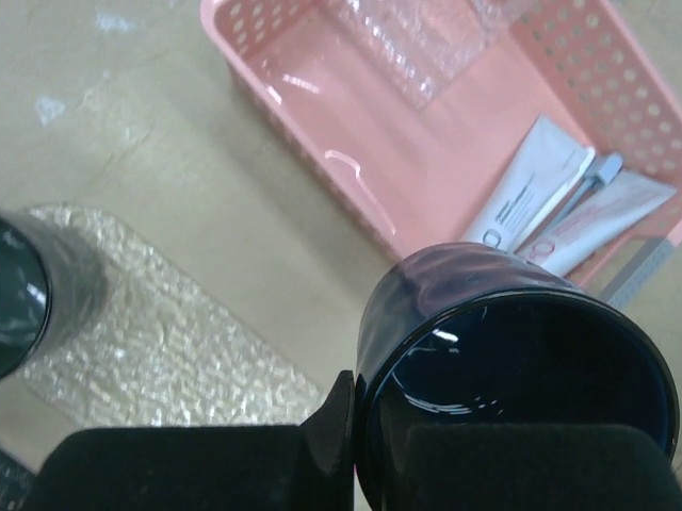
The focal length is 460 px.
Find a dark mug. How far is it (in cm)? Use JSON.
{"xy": [491, 346], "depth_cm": 20.0}
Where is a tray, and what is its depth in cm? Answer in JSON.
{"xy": [409, 160], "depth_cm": 34.6}
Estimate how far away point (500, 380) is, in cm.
19.9
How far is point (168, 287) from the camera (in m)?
0.313
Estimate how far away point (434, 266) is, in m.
0.158
